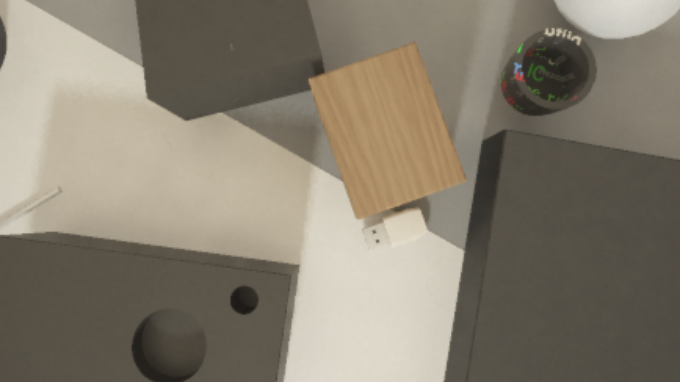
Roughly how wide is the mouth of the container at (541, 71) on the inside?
3.3 cm
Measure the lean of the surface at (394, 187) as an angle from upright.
90°
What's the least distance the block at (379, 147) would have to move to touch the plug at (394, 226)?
0.4 cm
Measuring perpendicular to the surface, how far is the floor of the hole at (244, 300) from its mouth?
2.0 cm
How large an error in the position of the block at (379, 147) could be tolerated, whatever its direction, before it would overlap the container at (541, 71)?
4.7 cm
